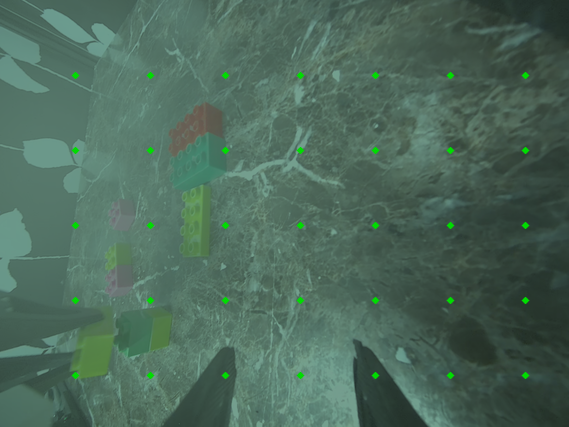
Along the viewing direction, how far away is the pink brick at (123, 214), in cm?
Roughly 35.0 centimeters
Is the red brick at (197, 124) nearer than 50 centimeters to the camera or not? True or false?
True
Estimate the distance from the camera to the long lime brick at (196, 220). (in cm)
Roughly 23.1 centimeters
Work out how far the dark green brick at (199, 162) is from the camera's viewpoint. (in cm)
Roughly 21.4 centimeters
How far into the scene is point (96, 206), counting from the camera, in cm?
Roughly 50.1 centimeters
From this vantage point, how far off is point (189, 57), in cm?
Roughly 30.7 centimeters
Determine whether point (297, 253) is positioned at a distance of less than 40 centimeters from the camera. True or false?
True
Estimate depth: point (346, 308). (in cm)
Roughly 13.4 centimeters
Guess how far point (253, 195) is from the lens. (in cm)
Roughly 19.8 centimeters
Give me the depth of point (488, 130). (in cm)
Roughly 10.3 centimeters
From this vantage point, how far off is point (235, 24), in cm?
Roughly 24.8 centimeters
